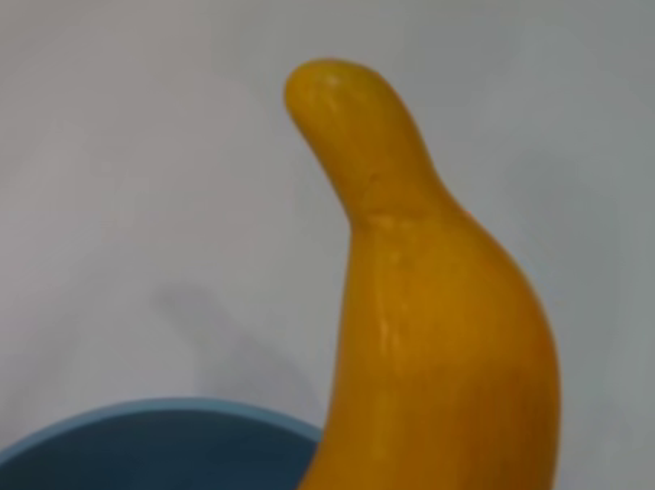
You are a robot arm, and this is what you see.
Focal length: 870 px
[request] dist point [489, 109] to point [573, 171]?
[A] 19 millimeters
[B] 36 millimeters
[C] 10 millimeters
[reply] [B] 36 millimeters
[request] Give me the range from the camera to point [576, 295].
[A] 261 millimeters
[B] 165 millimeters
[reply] [A] 261 millimeters
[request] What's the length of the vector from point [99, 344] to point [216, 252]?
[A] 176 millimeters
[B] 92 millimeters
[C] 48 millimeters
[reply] [C] 48 millimeters
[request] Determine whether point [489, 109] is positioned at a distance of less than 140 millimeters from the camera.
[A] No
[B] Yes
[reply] [A] No
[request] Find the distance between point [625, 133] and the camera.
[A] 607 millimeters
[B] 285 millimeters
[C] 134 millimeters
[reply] [B] 285 millimeters
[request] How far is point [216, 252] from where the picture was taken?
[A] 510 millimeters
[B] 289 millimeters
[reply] [B] 289 millimeters
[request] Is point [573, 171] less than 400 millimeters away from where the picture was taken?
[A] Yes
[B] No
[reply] [A] Yes
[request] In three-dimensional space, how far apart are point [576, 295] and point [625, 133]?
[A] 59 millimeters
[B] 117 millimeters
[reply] [A] 59 millimeters
